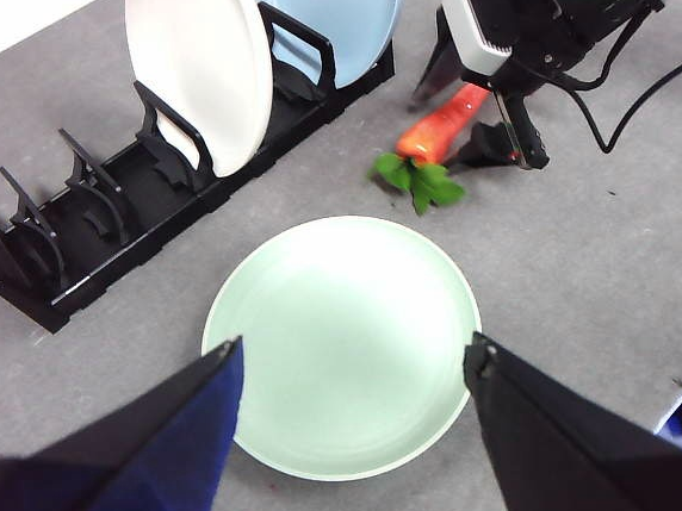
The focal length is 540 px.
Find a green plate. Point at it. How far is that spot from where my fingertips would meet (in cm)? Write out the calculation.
Where the fingertips would meet: pixel (356, 351), depth ≈ 13.3 cm
Green plate: pixel (354, 313), depth ≈ 41.4 cm
Forward = object depth - fingertip depth = 41.4 - 13.3 = 28.1 cm
Right of the fingertips ≈ -0.2 cm
Down from the fingertips ≈ 2.8 cm
Straight-line distance = sqrt(forward^2 + right^2 + down^2) = sqrt(28.1^2 + (-0.2)^2 + 2.8^2) = 28.2 cm
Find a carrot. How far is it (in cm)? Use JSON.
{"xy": [426, 143], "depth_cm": 45.1}
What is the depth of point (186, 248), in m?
0.474
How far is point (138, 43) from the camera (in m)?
0.488
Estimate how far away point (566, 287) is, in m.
0.412
